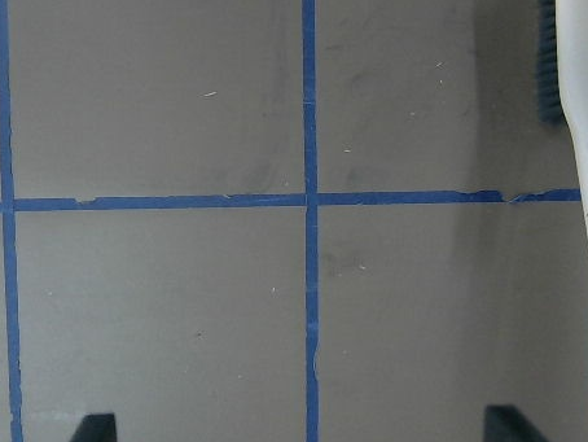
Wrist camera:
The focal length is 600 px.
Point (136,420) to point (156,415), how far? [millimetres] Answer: 17 millimeters
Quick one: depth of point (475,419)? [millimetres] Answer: 511 millimeters
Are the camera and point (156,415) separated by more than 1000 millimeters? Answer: no
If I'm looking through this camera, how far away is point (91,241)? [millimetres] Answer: 476 millimeters
